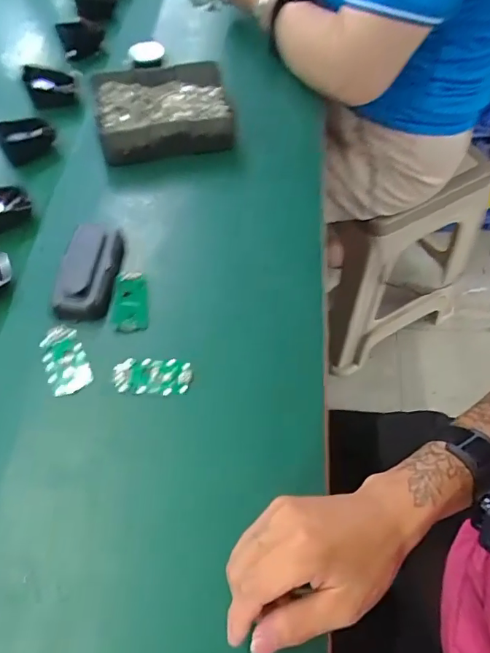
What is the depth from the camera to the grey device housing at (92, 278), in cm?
44.6
